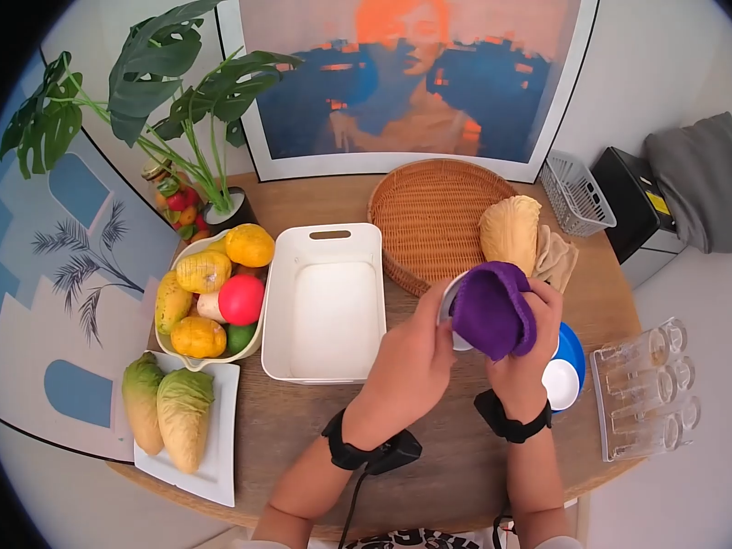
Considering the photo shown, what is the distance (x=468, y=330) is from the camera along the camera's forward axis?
0.677 feet

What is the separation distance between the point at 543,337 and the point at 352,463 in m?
0.215

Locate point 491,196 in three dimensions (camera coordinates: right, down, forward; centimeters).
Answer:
(27.8, -18.0, 57.3)

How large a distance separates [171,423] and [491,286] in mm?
440

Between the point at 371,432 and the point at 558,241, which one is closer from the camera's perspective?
the point at 371,432

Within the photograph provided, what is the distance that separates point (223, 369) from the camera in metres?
0.401

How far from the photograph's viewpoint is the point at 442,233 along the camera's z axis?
531 millimetres

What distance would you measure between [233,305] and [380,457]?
0.278 meters

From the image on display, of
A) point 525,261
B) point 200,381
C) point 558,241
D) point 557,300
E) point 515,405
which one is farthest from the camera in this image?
point 558,241

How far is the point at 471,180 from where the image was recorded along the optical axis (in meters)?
0.600

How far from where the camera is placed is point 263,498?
0.309 meters

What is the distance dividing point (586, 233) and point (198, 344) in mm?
817

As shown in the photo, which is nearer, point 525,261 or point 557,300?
point 557,300

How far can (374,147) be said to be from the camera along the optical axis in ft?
1.872

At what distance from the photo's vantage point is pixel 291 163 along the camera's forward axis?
0.647 m

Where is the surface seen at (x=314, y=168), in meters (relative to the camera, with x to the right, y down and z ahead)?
(-0.128, -0.255, 0.642)

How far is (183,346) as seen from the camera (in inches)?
13.26

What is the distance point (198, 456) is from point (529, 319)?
471 millimetres

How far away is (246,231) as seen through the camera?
1.272ft

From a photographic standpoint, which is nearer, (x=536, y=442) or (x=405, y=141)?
(x=536, y=442)

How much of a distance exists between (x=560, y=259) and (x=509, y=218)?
0.521 ft

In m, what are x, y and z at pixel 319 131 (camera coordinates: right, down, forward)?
(-0.104, -0.302, 0.535)

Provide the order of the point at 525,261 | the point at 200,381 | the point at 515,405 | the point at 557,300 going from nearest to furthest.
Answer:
1. the point at 557,300
2. the point at 515,405
3. the point at 200,381
4. the point at 525,261
